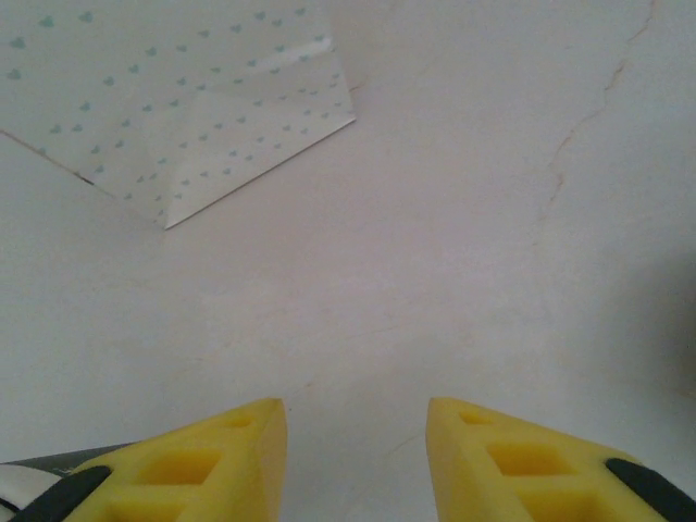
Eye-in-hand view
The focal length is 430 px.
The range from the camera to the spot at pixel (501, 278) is 18.4 cm.
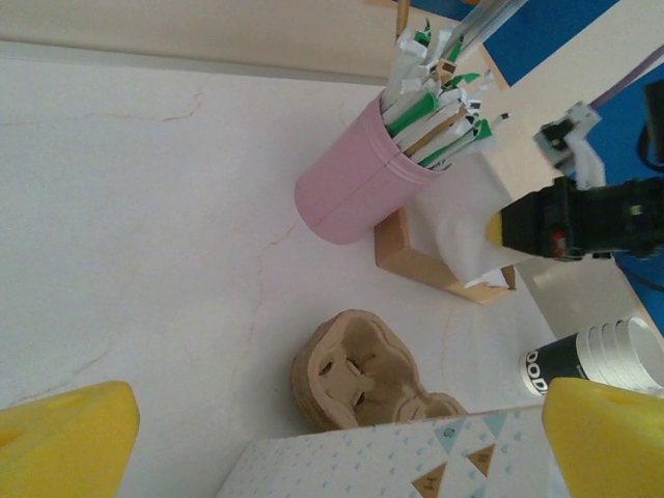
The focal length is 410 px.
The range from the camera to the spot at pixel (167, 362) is 32.9 cm.
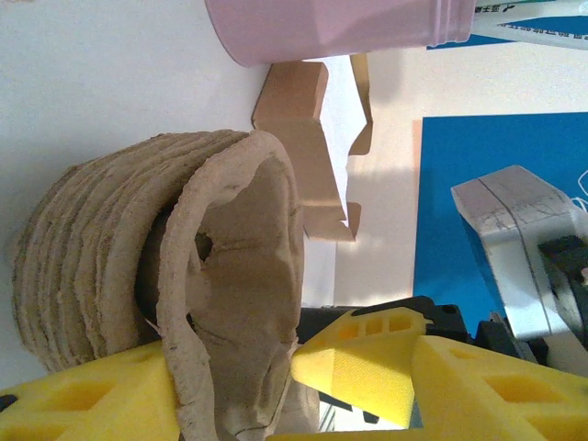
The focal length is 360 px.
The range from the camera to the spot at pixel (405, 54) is 60.8 cm.
